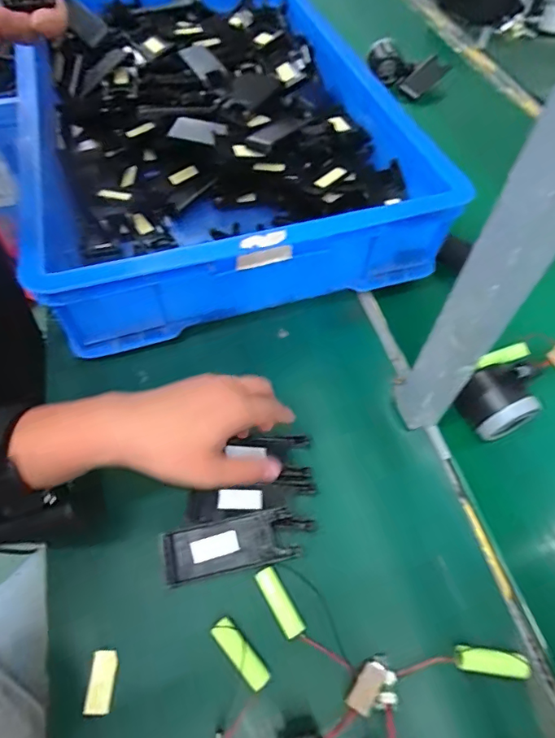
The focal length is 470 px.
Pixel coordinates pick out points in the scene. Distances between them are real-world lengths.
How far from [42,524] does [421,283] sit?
44.0 cm

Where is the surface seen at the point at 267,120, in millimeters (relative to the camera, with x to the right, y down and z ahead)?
(-13, -323, 587)

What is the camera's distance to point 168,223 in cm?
57.7

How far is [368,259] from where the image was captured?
0.49m

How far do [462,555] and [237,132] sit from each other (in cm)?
51.6

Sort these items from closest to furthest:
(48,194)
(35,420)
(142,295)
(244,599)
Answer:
(35,420), (244,599), (142,295), (48,194)

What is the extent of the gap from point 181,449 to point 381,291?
32.4 centimetres

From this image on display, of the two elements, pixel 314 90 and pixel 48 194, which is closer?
pixel 48 194

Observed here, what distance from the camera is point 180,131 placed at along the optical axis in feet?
1.88

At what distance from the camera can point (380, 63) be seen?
771 millimetres

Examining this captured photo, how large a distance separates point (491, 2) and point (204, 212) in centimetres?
80.4

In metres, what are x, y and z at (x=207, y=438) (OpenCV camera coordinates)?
(-0.047, 0.046, 0.325)

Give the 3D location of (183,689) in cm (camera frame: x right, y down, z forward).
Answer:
(-6.5, 22.1, 34.9)

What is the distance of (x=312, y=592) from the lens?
0.39 meters

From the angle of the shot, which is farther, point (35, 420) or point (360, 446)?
point (360, 446)

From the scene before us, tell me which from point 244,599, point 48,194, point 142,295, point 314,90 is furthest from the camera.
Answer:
point 314,90

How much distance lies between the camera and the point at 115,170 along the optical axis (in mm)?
616

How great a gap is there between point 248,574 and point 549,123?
0.35m

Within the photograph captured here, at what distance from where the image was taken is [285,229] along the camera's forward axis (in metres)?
0.41

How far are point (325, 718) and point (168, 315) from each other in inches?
13.95

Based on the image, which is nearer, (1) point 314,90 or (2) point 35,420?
(2) point 35,420

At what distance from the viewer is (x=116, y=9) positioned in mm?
686

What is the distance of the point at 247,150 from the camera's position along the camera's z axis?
0.55 m
